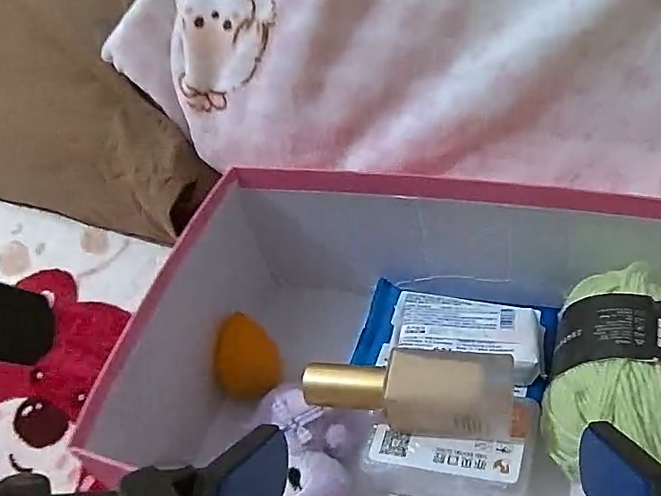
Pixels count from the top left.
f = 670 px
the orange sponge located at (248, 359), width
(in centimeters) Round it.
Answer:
roughly 4cm
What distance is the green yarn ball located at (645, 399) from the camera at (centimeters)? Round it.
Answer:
roughly 31cm
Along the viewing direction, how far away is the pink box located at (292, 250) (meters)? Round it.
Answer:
roughly 0.44m
